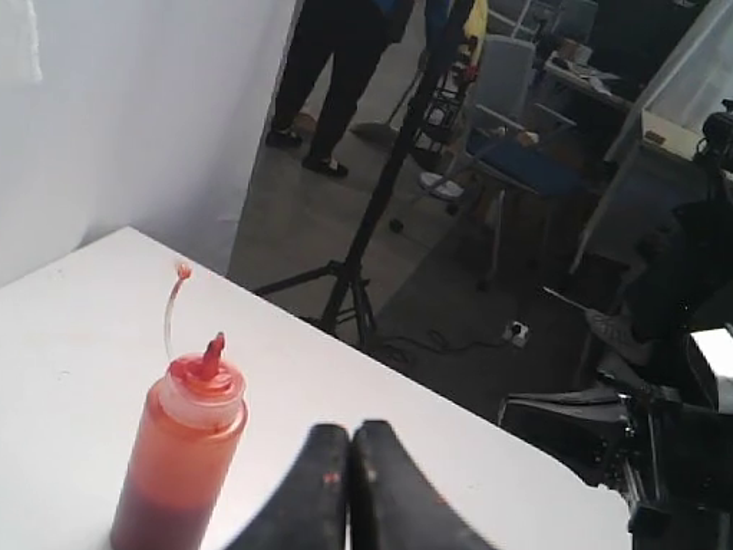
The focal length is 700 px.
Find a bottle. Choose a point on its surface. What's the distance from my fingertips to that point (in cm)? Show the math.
Where the fingertips would meet: at (353, 501), depth ≈ 12.0 cm
Bottle: at (177, 460), depth ≈ 46.8 cm
Ahead = object depth - fingertip depth = 46.8 - 12.0 = 34.8 cm
Right of the fingertips ≈ -11.1 cm
Down from the fingertips ≈ 6.6 cm
Total distance = √(ahead² + right² + down²) = √(34.8² + (-11.1)² + 6.6²) = 37.1 cm
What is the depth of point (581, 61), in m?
3.733
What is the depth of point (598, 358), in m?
2.817
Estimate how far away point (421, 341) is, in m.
2.498
